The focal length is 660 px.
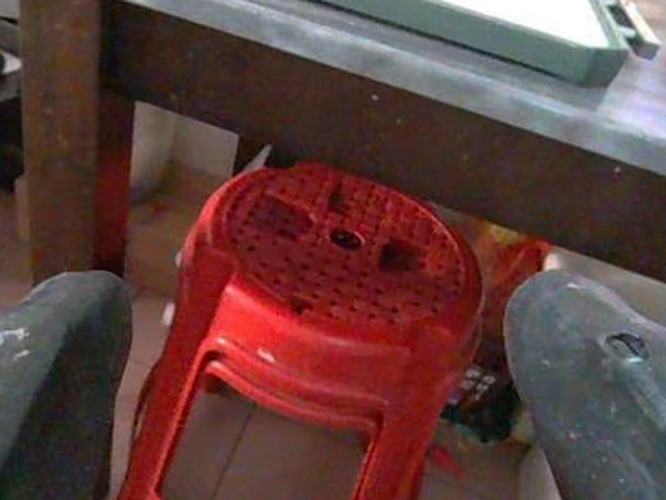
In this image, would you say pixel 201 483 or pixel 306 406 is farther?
pixel 201 483

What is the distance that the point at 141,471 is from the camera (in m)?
0.742

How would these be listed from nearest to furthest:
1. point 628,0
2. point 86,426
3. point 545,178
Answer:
point 86,426, point 545,178, point 628,0

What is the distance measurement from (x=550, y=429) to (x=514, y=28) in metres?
0.327

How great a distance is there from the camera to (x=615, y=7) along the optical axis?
1.738ft

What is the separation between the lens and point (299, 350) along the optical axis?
1.859 ft

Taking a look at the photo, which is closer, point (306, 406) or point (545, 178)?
point (545, 178)

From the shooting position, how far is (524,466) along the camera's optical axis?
105.5 cm

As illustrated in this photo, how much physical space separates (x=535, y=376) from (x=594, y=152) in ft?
1.060

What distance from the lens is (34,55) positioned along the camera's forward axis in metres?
0.436

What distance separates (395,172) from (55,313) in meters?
0.354

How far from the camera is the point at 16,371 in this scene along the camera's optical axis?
0.214 feet

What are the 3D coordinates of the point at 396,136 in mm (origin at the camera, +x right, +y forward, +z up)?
(38, 405, 68)

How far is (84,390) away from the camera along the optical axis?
3.02 inches

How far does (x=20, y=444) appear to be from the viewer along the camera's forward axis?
6.0 centimetres

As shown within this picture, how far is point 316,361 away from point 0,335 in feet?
1.662

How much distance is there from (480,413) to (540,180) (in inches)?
31.32

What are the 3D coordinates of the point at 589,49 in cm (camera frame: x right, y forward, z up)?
(13.8, 36.8, 10.8)

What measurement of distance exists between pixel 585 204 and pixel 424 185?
0.096m

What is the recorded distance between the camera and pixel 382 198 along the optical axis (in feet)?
2.424

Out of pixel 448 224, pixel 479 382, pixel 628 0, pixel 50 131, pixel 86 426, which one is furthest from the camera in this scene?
pixel 479 382

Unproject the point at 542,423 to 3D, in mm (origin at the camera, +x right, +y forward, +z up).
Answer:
(29, 92, -24)

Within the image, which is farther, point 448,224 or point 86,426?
point 448,224
